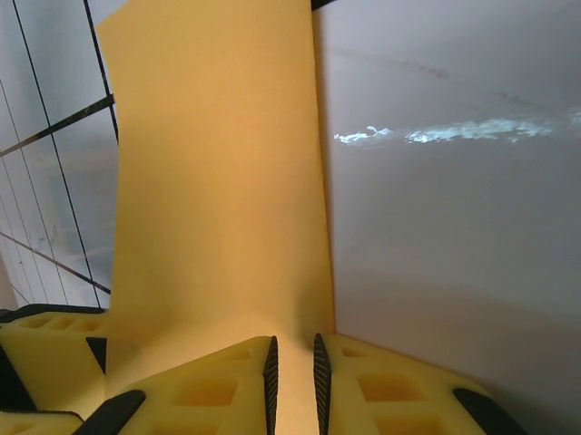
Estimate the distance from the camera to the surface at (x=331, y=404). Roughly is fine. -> Looks like 3 inches.
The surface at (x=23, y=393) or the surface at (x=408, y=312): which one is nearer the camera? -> The surface at (x=408, y=312).
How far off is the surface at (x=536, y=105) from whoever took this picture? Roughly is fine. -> I'd estimate 2 inches.
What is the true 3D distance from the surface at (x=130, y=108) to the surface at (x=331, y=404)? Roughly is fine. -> Looks like 5 inches.
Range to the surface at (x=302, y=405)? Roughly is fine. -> Roughly 4 inches from the viewpoint.
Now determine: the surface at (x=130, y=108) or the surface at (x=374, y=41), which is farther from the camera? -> I think the surface at (x=130, y=108).
